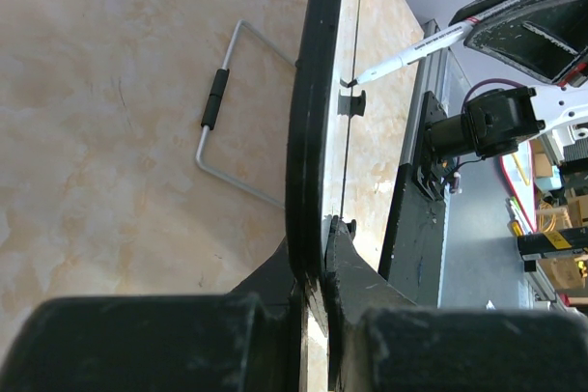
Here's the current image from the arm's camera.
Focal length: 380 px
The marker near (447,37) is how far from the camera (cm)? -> 22
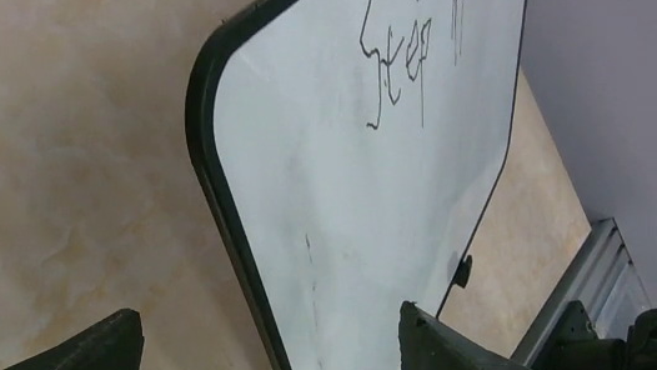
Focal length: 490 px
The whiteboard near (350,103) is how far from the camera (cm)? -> 18
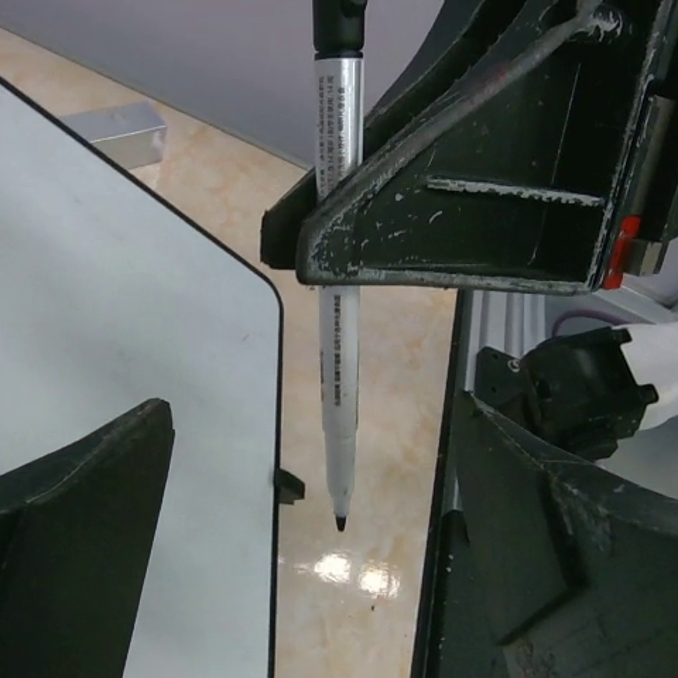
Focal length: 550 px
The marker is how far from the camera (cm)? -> 11
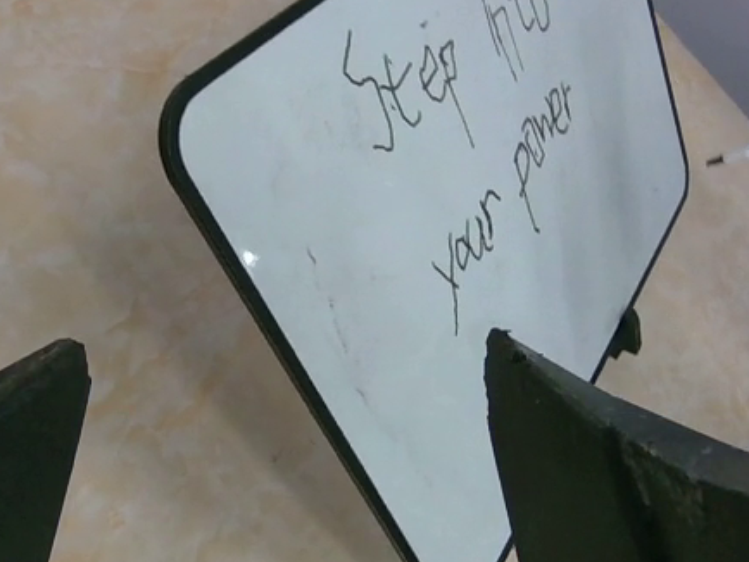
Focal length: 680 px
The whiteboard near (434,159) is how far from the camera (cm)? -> 31
